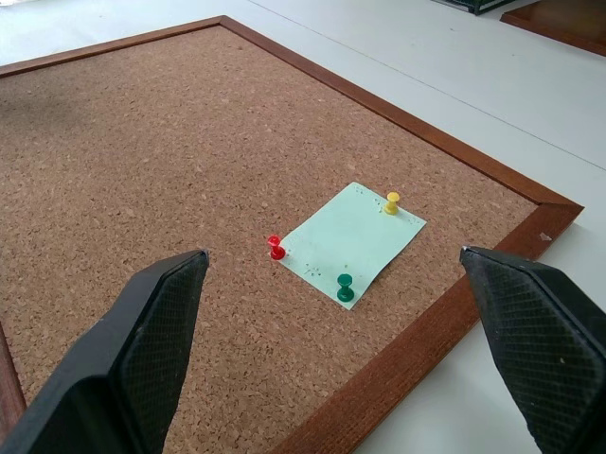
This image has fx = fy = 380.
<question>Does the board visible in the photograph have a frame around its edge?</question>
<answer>Yes, it does.</answer>
<question>For the green note near (352, 242) and the spot at pixel (87, 316), which is farther from the camera? Answer in a sentence.</question>
<answer>Of the green note near (352, 242) and the spot at pixel (87, 316), the one farther from the camera is the green note near (352, 242).</answer>
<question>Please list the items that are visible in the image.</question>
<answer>The image shows a wood-framed cork board, a pale green paper note, red, yellow and green push pins, a white surface, two dark gripper fingers and partly visible objects at the top right edge.</answer>
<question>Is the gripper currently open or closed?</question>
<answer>The gripper is open.</answer>
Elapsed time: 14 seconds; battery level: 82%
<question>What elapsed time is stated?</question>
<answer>14 seconds</answer>
